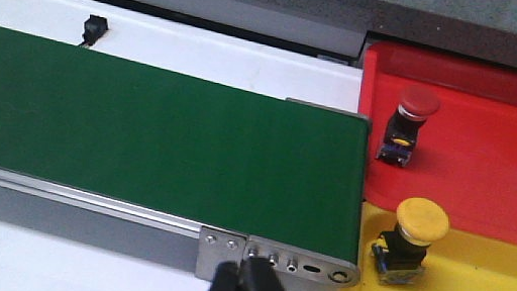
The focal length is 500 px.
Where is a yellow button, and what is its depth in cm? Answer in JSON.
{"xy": [423, 222], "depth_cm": 35.9}
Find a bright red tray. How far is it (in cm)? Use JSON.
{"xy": [489, 159], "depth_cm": 52.0}
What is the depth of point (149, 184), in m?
0.36
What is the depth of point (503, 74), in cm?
56.1
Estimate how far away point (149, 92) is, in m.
0.42
